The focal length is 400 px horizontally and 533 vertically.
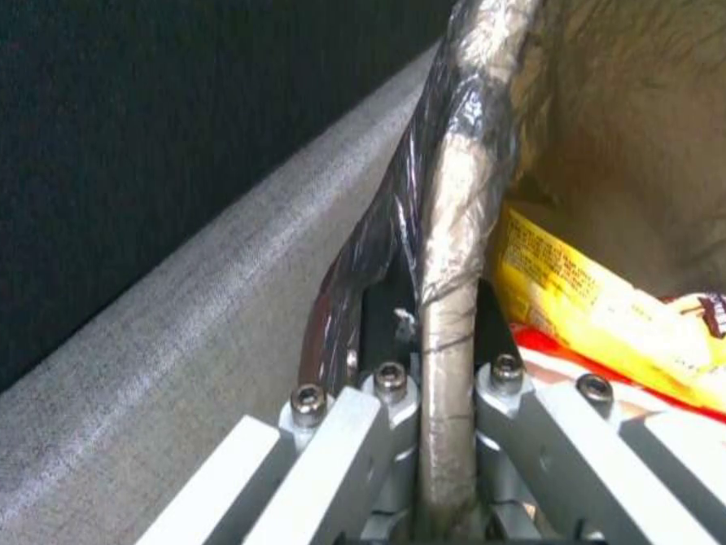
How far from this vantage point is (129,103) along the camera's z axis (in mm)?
179

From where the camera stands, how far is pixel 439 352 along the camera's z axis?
9.3 cm

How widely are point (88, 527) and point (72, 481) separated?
0.126 ft

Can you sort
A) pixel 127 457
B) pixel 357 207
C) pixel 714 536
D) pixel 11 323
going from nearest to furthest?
pixel 714 536 → pixel 11 323 → pixel 127 457 → pixel 357 207

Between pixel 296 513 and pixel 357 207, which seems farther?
pixel 357 207

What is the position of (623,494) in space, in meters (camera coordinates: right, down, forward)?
(0.042, 0.027, 0.063)

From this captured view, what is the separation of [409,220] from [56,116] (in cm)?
14.8

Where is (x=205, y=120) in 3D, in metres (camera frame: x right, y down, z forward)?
(-0.084, -0.060, 0.212)

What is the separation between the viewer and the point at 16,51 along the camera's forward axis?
0.145 meters

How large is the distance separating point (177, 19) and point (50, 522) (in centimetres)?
19.7

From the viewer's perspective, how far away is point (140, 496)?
0.245 m

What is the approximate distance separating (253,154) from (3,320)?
0.138 metres

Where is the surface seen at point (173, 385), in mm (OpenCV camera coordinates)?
(-109, 49, 227)

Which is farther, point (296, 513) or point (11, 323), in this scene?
point (11, 323)

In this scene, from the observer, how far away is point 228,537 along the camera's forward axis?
0.221 ft

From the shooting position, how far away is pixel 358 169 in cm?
29.2

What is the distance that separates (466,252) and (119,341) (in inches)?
7.95

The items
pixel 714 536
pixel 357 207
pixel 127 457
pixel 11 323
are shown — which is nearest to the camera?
pixel 714 536

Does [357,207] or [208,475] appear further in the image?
[357,207]

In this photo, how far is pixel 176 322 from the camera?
8.86 inches

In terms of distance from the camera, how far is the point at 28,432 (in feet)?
0.637

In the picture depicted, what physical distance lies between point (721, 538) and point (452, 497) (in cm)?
4.7

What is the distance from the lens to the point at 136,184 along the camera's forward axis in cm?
19.9
